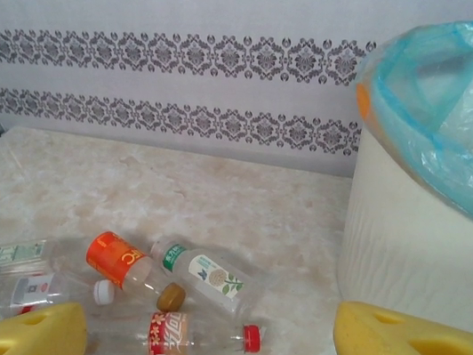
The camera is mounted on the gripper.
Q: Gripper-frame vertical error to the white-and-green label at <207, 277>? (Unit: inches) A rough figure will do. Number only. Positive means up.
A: -9
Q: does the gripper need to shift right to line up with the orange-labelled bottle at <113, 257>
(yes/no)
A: No
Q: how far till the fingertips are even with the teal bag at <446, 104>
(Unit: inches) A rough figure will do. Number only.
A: 13
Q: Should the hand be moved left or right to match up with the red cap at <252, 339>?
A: right
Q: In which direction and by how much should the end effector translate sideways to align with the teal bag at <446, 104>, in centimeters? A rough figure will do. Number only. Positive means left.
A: -27
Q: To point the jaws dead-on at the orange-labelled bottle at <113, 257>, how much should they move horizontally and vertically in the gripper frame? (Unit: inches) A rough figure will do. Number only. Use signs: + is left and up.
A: [5, -9]
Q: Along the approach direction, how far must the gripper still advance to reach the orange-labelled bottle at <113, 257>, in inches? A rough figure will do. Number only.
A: 13
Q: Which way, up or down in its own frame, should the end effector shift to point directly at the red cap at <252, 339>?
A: down
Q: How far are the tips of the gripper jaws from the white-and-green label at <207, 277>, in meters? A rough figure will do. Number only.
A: 0.36
